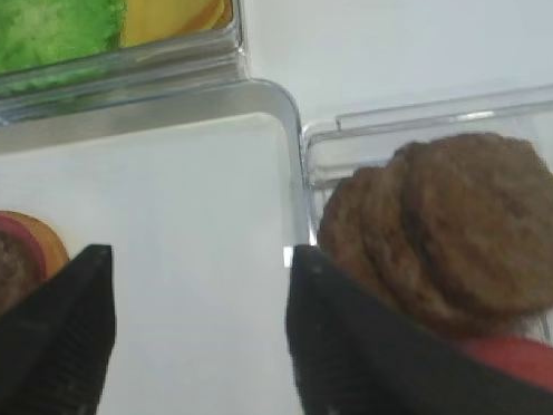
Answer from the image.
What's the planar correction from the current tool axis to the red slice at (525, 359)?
right: 0.148 m / down: 0.103 m
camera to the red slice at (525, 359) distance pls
0.250 m
